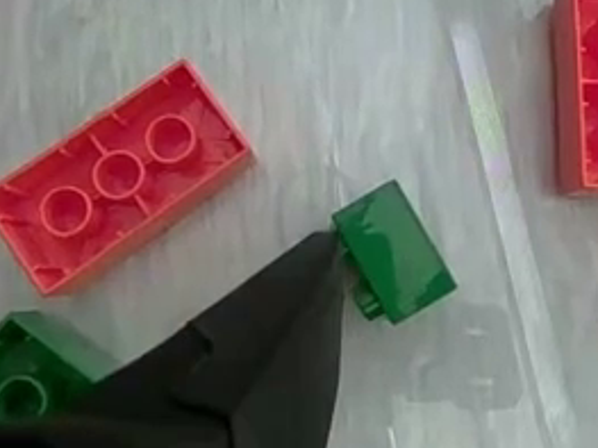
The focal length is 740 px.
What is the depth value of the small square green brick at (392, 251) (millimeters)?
roughly 184 millimeters
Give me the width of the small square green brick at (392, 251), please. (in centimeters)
roughly 2.0 centimeters
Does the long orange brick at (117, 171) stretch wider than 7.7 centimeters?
no
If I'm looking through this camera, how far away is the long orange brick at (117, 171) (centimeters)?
roughly 19.6 centimeters
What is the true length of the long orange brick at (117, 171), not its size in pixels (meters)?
roughly 0.064 meters
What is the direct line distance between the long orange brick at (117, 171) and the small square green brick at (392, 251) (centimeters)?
roughly 7.7 centimeters
